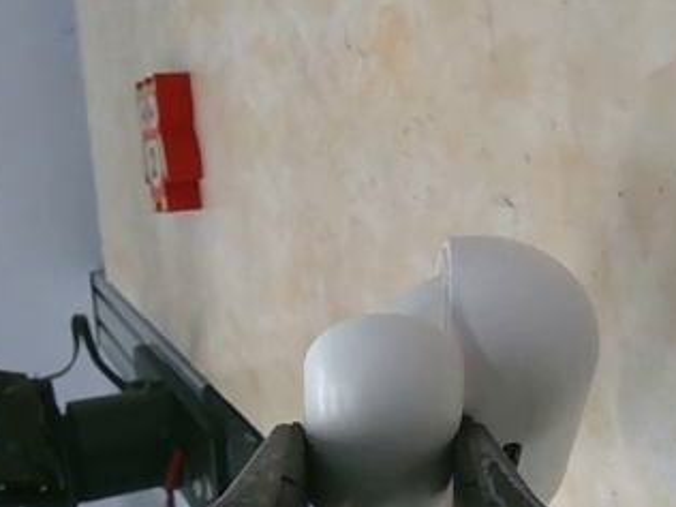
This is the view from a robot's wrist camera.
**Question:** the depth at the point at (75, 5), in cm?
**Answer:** 81.2 centimeters

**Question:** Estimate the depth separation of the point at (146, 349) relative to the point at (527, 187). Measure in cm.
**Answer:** 43.4 centimeters

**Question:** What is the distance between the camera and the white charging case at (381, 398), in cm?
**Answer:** 12.6 centimeters

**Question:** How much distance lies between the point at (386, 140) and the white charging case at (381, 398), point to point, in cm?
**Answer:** 16.9 centimeters

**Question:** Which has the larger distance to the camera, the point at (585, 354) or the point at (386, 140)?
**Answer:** the point at (386, 140)

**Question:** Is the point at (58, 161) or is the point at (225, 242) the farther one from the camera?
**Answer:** the point at (58, 161)

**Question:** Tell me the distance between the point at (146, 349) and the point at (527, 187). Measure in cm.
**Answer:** 47.6 centimeters

